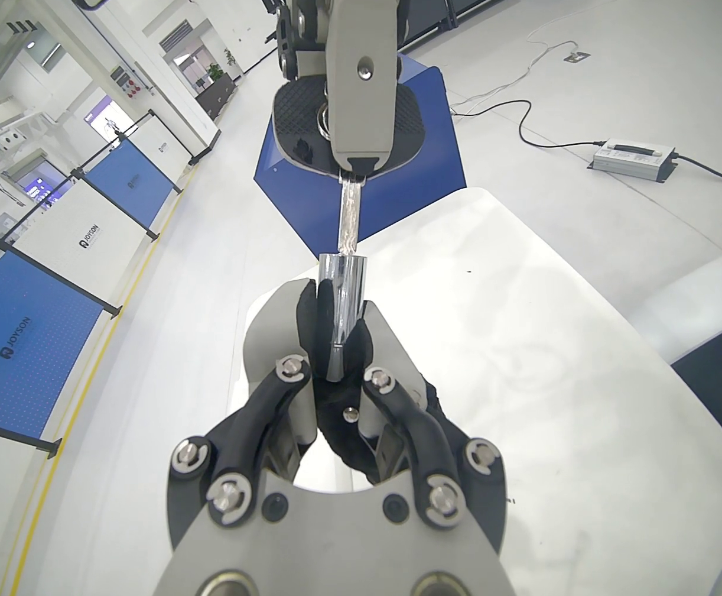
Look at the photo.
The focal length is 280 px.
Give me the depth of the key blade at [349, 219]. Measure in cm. 11.6 cm
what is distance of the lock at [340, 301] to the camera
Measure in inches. 4.3 in
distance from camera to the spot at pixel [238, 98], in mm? 6296 mm
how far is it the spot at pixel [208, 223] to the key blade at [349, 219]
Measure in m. 3.556 m
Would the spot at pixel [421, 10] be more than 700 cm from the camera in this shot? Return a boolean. false
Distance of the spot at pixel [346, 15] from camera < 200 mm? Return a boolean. true
